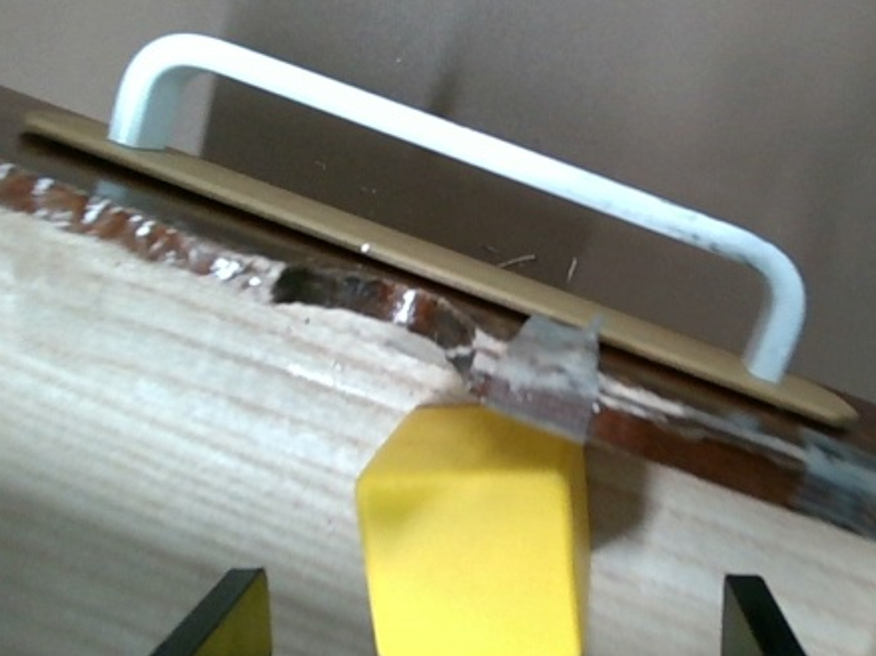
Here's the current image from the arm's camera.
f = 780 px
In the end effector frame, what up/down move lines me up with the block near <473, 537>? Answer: Shift 0.009 m up to line up.
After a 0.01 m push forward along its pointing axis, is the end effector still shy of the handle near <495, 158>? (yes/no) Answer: Yes.
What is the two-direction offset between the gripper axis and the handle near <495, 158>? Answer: Translate 0.002 m to the left and 0.093 m up.
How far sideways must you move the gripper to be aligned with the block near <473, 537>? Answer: My estimate is 0.007 m to the left.
